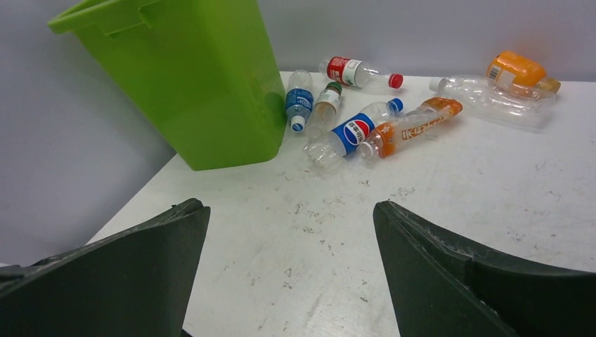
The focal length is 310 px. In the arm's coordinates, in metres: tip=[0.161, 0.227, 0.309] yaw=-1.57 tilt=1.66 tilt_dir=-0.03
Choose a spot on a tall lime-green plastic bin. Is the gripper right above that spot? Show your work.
Tall lime-green plastic bin: pixel (183, 52)
Where the gripper would land: below the picture
Gap right in the picture ≈ -0.197 m
Gap up in the picture ≈ 0.387 m
Picture right, in the arm's axes = (cos(yaw), sin(yaw)) = (cos(-1.57), sin(-1.57)) = (0.001, -1.000)
Picture up, in the arm's axes = (-sin(yaw), cos(yaw)) = (1.000, 0.001)
Move = gap right × picture right + gap up × picture up = -0.197 × (0.001, -1.000) + 0.387 × (1.000, 0.001) = (0.387, 0.197) m
New position = tip + move = (0.161, 0.227) + (0.387, 0.197) = (0.548, 0.424) m
Distance to move = √(0.387² + 0.197²) = 0.434 m
Lined up (within 0.02 m)? 0.434 ≥ 0.02, so no
